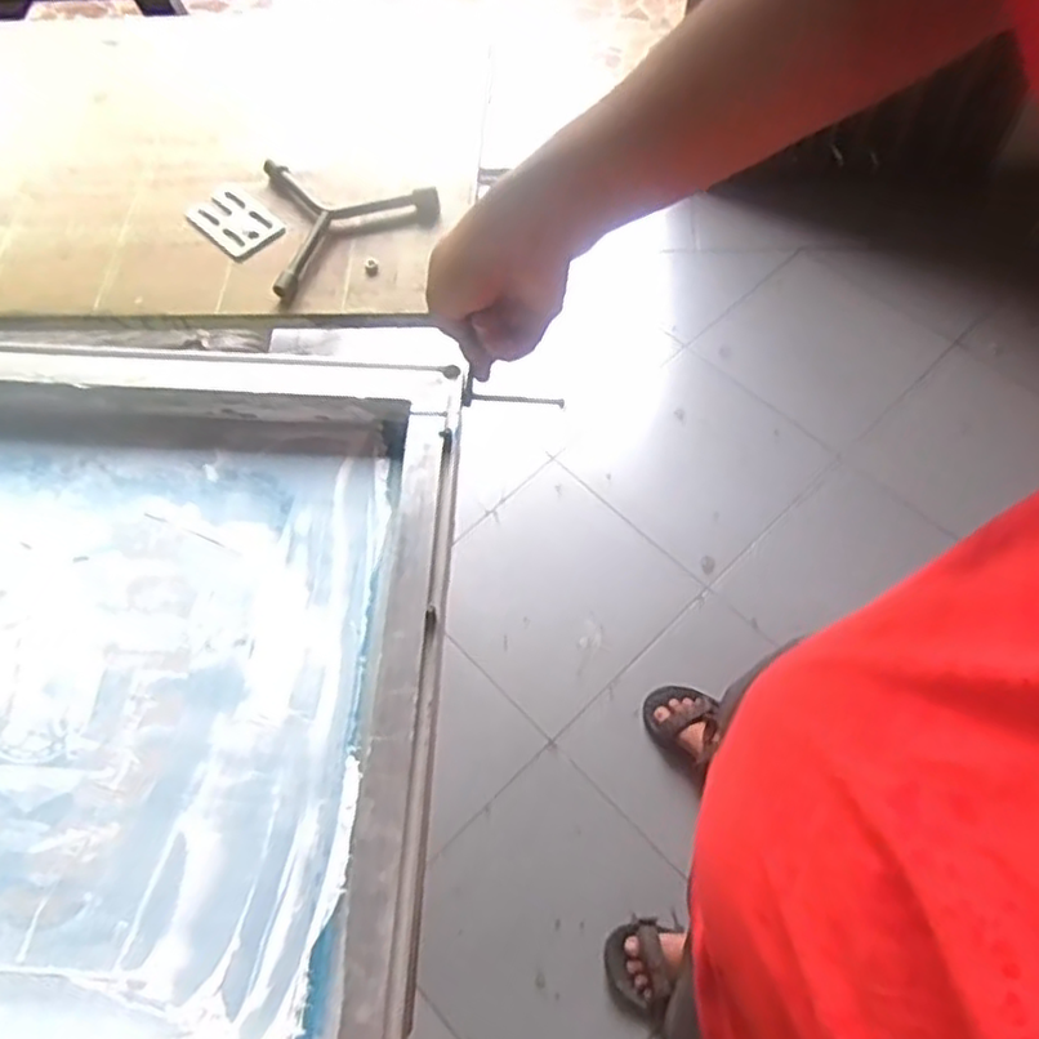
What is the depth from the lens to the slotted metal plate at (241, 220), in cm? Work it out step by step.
Edge pixels: (213, 192), (273, 242)
Physical size across the view ≈ 6.7 cm
Size in pixels = √((273 - 213)² + (242 - 192)²) = 78 px
Focal length ≈ 830 px
Distance = focal length × physical size / size in pixels = 830 × 6.7 / 78 = 71.3 cm
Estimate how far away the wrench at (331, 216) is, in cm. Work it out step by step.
Edge pixels: (273, 188), (436, 188)
Physical size across the view ≈ 13.9 cm
Size in pixels = 436 - 273 = 163 px
Distance = focal length × physical size / size in pixels = 830 × 13.9 / 163 = 70.8 cm
